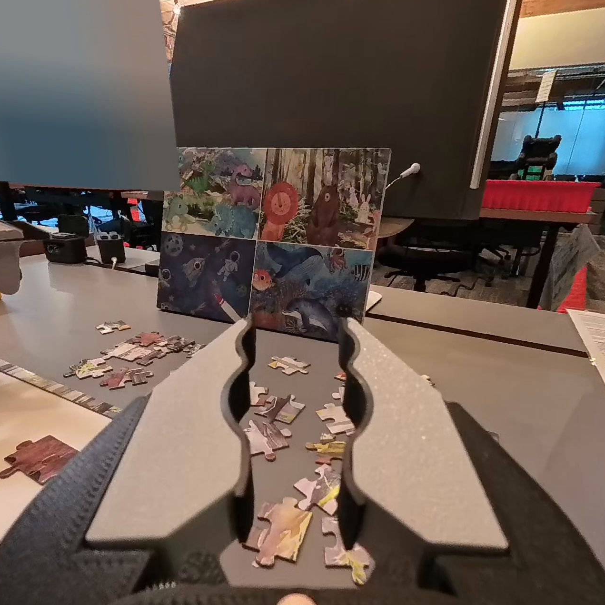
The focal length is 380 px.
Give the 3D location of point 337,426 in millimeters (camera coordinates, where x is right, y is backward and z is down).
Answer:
(28, -300, 103)

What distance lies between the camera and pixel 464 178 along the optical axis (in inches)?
17.79

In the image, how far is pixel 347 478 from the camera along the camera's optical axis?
70mm

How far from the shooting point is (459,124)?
46.0cm

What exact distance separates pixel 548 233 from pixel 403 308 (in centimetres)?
147.5

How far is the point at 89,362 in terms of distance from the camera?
39.4 centimetres

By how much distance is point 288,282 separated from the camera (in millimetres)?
486

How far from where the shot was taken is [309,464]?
0.258 m

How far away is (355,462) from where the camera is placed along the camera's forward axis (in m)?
0.073

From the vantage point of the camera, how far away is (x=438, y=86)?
47.2 centimetres

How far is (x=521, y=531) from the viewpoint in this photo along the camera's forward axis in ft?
0.196

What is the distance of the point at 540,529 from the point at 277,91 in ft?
1.878

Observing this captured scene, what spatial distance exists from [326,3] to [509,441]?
0.540m

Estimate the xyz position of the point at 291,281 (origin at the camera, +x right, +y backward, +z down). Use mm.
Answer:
(-14, -484, -21)

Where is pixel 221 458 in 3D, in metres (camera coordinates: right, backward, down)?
(-0.016, -0.073, 0.032)
